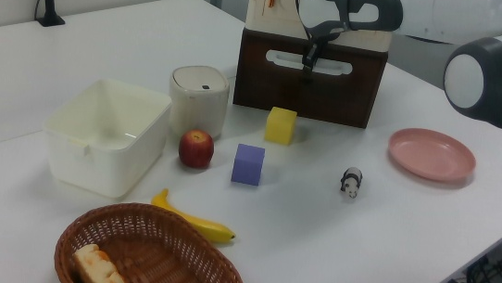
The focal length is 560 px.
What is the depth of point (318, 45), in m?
1.228
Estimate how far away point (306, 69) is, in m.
1.318
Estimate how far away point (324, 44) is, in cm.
124.5
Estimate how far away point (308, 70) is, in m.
1.315
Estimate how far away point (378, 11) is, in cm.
87.7
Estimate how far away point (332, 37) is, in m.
1.208
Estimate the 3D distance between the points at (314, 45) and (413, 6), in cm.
40.2
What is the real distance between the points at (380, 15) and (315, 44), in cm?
35.9
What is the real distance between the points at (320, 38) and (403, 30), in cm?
35.3
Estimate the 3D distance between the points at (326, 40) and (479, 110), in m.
0.554
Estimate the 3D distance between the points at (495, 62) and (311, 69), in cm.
65.9
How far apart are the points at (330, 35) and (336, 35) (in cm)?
1.7
